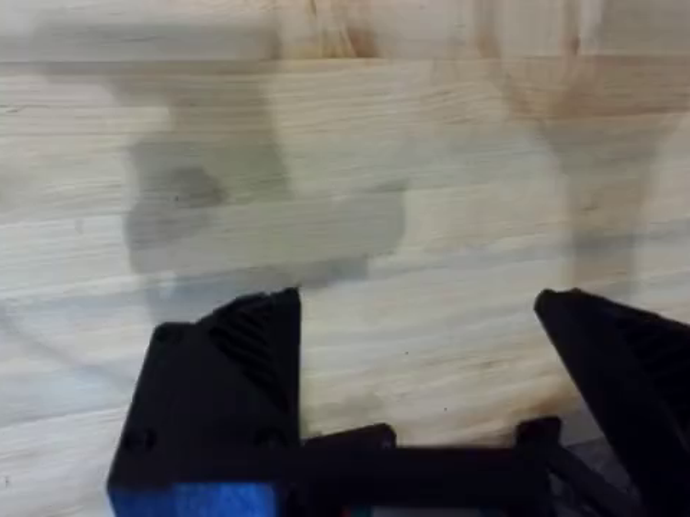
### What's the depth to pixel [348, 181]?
~14.7 inches.

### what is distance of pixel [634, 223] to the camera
~18.9 inches.

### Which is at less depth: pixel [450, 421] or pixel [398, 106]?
Pixel [398, 106].

